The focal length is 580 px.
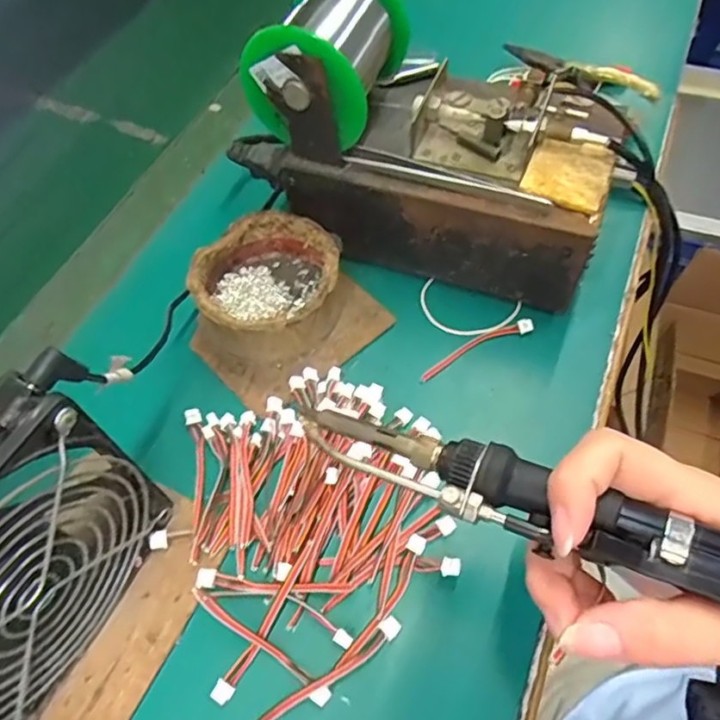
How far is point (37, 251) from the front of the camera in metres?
0.436

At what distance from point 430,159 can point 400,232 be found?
4.3cm

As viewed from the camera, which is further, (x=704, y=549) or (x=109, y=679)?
(x=109, y=679)

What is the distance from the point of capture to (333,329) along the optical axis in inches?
13.71

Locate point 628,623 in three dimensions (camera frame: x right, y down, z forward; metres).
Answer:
(0.082, 0.081, 0.177)

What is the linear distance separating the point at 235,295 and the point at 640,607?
0.265 meters

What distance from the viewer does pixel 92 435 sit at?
0.718ft

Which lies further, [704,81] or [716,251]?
[704,81]

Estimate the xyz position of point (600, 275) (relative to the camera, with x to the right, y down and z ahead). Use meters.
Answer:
(0.160, -0.056, 0.387)

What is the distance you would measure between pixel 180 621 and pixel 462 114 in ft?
0.985

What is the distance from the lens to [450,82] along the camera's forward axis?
354 mm

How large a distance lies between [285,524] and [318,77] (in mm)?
220

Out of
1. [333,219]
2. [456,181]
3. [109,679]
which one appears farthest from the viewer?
[333,219]

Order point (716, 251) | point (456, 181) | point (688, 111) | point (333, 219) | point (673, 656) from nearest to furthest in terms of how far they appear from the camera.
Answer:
point (673, 656) → point (456, 181) → point (333, 219) → point (716, 251) → point (688, 111)

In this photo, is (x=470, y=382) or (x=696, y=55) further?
(x=696, y=55)

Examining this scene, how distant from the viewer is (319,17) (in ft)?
1.102

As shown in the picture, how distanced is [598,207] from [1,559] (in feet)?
0.992

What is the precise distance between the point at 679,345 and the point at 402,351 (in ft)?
3.047

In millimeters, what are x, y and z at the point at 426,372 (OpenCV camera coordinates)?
(38, 7, 334)

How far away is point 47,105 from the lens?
49.6cm

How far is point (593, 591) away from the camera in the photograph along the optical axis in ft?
0.663

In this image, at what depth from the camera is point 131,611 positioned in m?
0.271

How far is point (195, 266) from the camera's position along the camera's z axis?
1.086 ft
